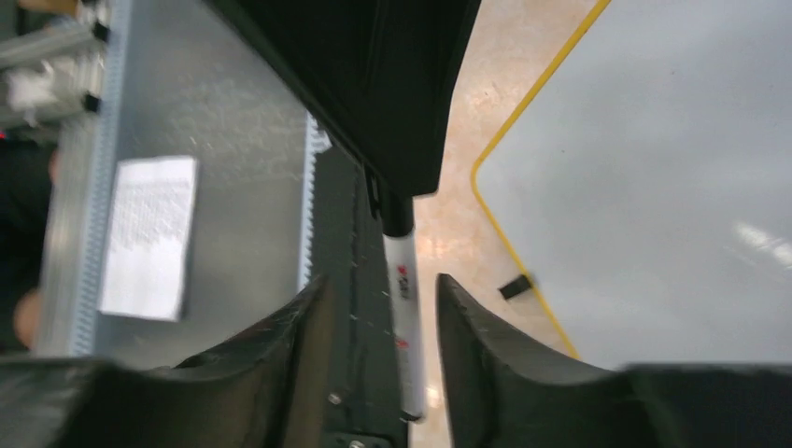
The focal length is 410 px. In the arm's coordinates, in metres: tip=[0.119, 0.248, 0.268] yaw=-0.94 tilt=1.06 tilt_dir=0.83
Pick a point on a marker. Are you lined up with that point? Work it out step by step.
Marker: pixel (404, 309)
Where the gripper would land if lowered straight down: (480, 288)
Error right in the image ≈ 0.008 m, ignoring height (the point only appears left of the landing spot because of the viewpoint)
Error up in the image ≈ -0.010 m
Image right, in the arm's axes = (cos(yaw), sin(yaw)) = (cos(-0.94), sin(-0.94)) = (0.590, -0.808)
Image up, in the arm's axes = (-sin(yaw), cos(yaw)) = (0.808, 0.590)
Move = error right × image right + error up × image up = 0.008 × (0.590, -0.808) + (-0.010) × (0.808, 0.590) = (-0.003, -0.012) m
Goal = tip + move = (0.119, 0.248) + (-0.003, -0.012) = (0.116, 0.236) m
Length of the move = √((-0.003)² + (-0.012)²) = 0.012 m
Lined up (within 0.02 m)? 0.012 < 0.02, so yes
